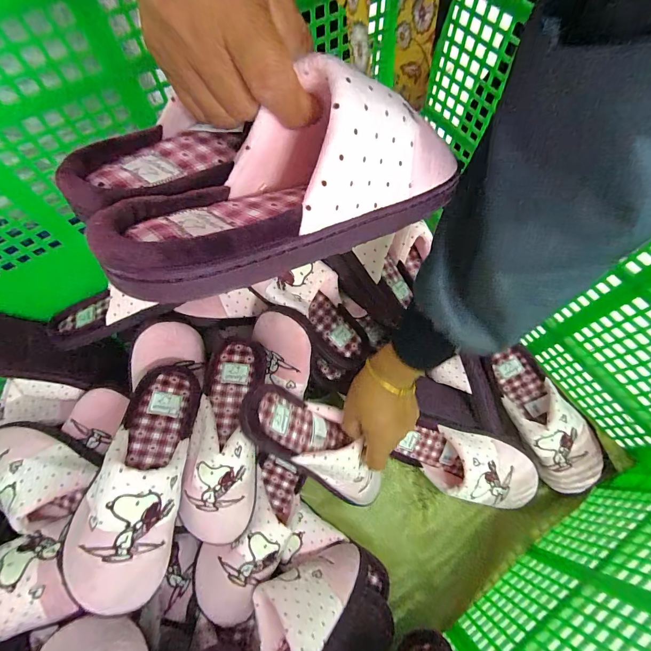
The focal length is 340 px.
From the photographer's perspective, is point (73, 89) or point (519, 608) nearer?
point (73, 89)

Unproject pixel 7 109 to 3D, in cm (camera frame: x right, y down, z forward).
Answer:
(-26.2, -17.8, 28.0)

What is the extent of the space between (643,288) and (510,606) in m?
0.41

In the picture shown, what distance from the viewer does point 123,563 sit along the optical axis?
32.4 centimetres

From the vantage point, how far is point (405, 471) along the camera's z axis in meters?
0.55

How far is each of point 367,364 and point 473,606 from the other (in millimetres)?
378

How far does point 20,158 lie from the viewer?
31.1 cm

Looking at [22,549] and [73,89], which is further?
[22,549]

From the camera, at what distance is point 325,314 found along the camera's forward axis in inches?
18.75

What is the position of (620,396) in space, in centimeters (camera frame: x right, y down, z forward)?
(39.1, 9.4, 45.2)

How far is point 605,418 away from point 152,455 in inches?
24.25

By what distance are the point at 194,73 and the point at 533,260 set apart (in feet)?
0.72

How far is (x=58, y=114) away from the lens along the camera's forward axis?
0.30m

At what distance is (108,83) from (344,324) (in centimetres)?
35.7

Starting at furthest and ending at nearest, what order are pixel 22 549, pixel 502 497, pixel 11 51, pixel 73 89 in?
pixel 502 497
pixel 22 549
pixel 73 89
pixel 11 51

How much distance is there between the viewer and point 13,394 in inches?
18.21

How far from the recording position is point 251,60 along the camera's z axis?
159 millimetres

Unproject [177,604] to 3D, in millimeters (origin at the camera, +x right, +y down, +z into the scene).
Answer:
(-200, 378, 460)

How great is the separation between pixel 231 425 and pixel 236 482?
0.224 ft

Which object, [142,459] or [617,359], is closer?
[142,459]

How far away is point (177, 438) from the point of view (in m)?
0.41

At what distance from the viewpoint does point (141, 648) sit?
0.33 metres

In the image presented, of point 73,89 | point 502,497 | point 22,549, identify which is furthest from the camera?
point 502,497
